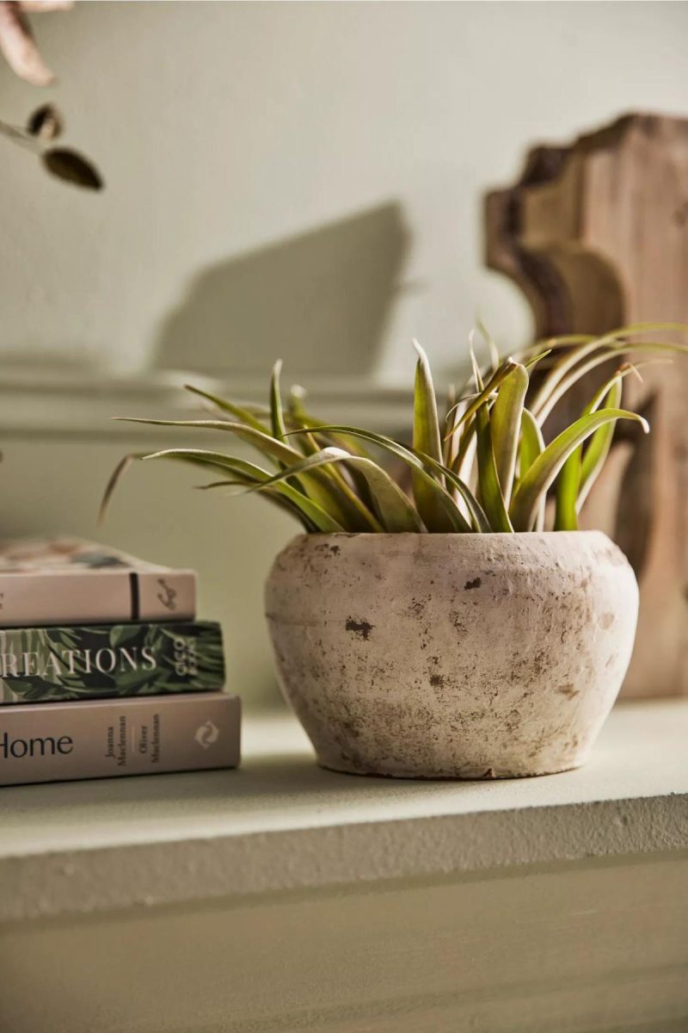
Along whichever side is longest, how long is the weathered clay pot at pixel [451, 649] in millimeters? Leave out the unit. -> 156
The pot rim length in millimeters? Leave out the unit. -> 138
Can you measure the pot rim at pixel [450, 534] to the weathered clay pot at pixel [451, 649] in millimeters? Leave out the unit. -> 52
